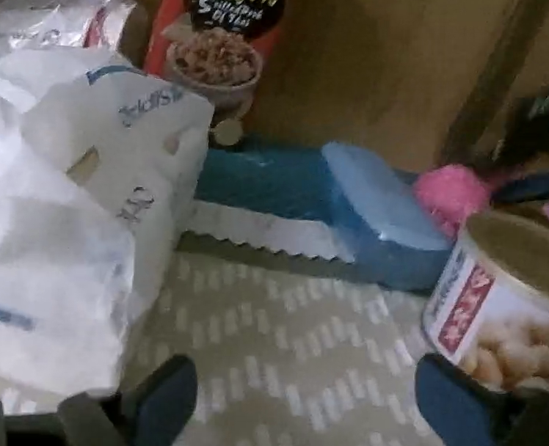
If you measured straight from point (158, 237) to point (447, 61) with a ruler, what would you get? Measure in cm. 38.9
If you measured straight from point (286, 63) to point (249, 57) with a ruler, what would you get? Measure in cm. 11.3
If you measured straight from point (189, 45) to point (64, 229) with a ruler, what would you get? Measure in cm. 23.9
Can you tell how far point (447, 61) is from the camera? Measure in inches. 18.6
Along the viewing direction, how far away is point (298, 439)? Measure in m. 0.158
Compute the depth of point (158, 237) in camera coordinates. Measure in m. 0.174
